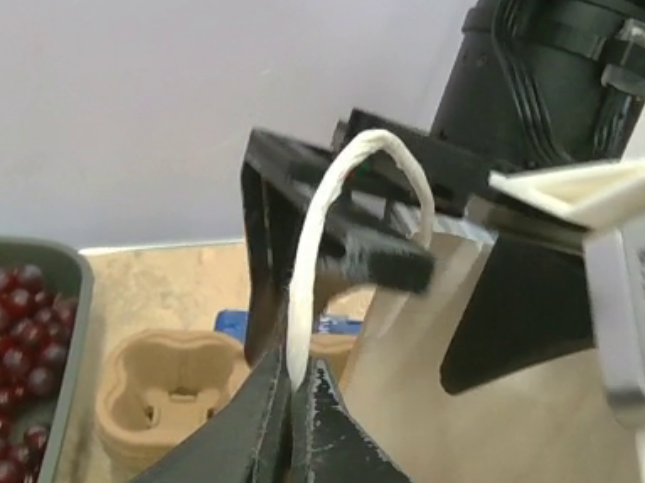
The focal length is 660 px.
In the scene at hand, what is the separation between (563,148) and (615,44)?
0.029 meters

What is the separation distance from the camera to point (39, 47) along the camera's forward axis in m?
0.600

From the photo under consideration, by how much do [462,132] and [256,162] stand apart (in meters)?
0.066

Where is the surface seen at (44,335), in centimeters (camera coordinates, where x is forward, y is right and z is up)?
(50.1, -21.2, -7.2)

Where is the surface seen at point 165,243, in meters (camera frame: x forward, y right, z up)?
(0.707, -0.168, -0.002)

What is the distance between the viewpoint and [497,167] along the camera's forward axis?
0.164 meters

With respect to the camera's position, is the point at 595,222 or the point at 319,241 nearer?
the point at 595,222

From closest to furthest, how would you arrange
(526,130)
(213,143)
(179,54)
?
1. (526,130)
2. (179,54)
3. (213,143)

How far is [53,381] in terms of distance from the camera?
1.623ft

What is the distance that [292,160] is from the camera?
18.6 centimetres

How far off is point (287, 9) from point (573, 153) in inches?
20.07

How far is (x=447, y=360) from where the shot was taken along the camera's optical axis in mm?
283

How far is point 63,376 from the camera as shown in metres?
0.499

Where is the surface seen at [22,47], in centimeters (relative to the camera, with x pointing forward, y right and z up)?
(59.7, -27.0, 17.4)

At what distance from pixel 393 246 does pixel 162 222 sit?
627 millimetres

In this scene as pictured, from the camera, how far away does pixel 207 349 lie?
1.629ft

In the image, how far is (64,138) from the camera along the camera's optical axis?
0.657 meters

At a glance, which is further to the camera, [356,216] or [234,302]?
[234,302]

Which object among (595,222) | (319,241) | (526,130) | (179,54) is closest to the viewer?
(595,222)

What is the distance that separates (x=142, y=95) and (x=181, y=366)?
0.290 metres

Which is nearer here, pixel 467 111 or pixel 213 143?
pixel 467 111

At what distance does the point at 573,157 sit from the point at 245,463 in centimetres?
13.0

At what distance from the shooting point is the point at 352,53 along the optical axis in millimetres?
678
